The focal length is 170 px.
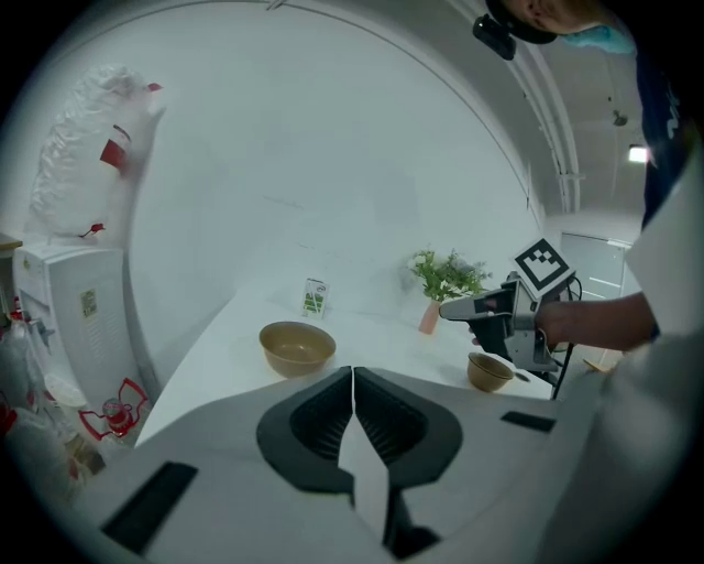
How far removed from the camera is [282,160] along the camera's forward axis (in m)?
0.41

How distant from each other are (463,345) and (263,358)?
2.180 feet

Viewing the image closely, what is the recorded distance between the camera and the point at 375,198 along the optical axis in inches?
21.63

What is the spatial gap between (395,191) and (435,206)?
0.23m

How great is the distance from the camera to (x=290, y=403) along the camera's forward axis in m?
0.06

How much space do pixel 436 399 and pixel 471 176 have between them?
1133mm

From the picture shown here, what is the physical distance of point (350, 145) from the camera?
471 mm

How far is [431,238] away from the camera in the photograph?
686 mm

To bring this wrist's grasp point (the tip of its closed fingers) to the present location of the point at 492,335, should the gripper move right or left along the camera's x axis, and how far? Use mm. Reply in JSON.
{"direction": "right", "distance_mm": 200}

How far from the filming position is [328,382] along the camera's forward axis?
0.08 meters

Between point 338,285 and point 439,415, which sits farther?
point 338,285

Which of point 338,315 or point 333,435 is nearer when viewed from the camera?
point 333,435

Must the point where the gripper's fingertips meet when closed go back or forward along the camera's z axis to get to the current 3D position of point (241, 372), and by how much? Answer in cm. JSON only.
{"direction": "forward", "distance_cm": 8.2}

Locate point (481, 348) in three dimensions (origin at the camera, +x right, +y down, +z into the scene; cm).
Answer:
(53.2, 26.7, 55.0)

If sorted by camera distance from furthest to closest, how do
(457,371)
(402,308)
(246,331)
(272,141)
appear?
(402,308) → (272,141) → (457,371) → (246,331)

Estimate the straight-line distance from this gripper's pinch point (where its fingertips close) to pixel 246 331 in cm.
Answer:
28.8

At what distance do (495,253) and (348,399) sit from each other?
1.40 m

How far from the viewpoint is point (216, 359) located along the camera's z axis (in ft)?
0.63

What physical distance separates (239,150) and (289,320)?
0.52m

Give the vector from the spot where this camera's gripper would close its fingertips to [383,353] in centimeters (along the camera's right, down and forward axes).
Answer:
(6.8, 11.0, 25.8)

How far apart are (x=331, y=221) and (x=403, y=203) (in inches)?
11.84

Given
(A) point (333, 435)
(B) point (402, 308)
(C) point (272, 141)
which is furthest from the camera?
(B) point (402, 308)

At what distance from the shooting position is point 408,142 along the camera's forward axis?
54.5cm

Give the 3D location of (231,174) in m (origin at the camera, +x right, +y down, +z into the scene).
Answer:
(-0.345, -0.316, 0.367)

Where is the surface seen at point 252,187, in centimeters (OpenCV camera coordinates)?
(-28.6, -27.8, 40.1)

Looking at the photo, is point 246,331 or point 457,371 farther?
point 457,371

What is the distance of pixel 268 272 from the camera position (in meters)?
0.48
